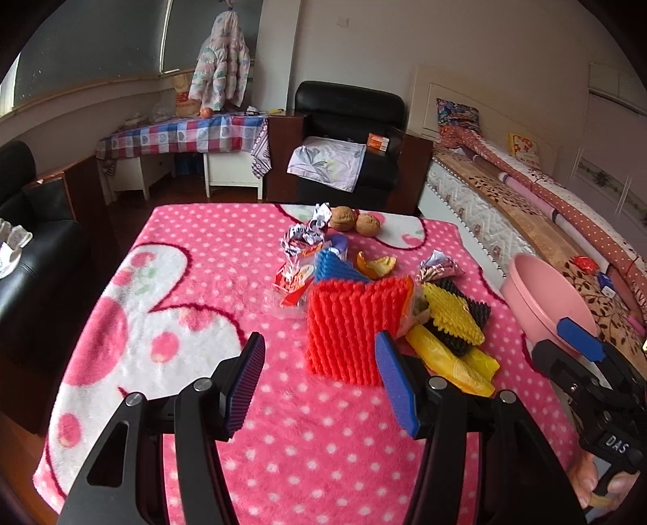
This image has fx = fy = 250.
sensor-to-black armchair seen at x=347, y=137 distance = 151.4 cm
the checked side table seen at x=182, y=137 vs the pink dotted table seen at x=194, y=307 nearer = the pink dotted table
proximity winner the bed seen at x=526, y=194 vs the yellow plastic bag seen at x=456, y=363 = the yellow plastic bag
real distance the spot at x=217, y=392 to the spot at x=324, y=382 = 12.6 cm
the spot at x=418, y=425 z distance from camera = 6.1 cm
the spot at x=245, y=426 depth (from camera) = 14.7 cm
